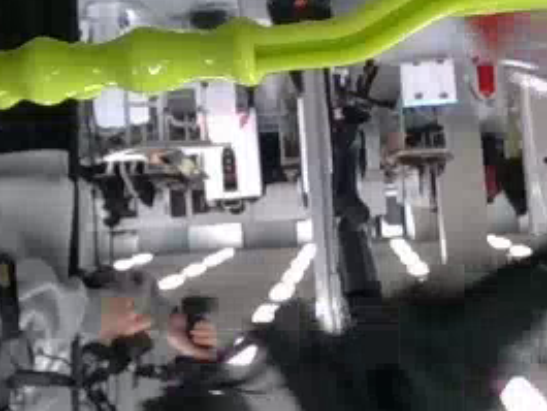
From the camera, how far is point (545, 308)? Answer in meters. 0.267
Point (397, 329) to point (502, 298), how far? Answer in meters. 0.040
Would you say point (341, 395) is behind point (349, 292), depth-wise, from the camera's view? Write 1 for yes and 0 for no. 0
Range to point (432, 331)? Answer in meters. 0.291
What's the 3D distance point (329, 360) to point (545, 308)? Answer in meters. 0.087
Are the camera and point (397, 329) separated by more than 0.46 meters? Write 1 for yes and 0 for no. 0
